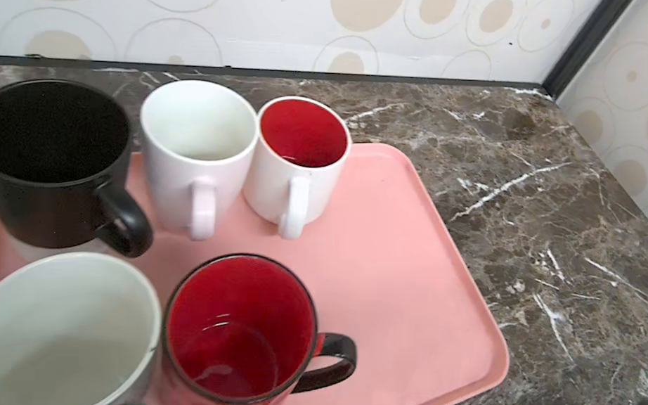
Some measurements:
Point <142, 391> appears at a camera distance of 26.6 centimetres.
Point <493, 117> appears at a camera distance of 66.9 centimetres.
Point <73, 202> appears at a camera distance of 30.8 centimetres.
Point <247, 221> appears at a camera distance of 44.2 centimetres.
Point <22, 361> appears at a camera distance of 26.5 centimetres.
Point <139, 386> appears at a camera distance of 25.9 centimetres.
